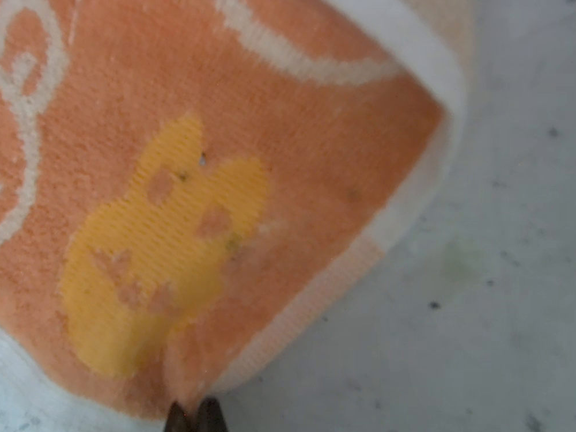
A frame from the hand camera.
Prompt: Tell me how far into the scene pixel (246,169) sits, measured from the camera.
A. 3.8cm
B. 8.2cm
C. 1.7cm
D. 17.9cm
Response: B

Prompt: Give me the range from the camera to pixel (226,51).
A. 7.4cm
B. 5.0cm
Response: A

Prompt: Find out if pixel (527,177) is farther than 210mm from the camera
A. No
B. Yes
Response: A

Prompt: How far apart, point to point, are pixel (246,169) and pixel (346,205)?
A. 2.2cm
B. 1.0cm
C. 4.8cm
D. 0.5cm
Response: A

